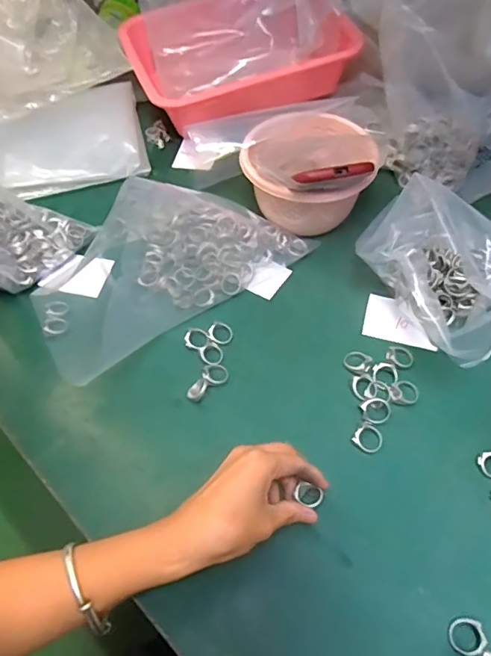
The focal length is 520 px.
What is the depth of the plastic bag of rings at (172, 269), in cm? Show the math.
Opposite edges: (70, 383), (313, 241)
Actual span ≈ 31.2 cm
Apparent span = √((313 - 70)² + (383 - 241)²) = 281 px
Distance = focal length × actual span / apparent span = 520 × 31.2 / 281 = 57.7 cm
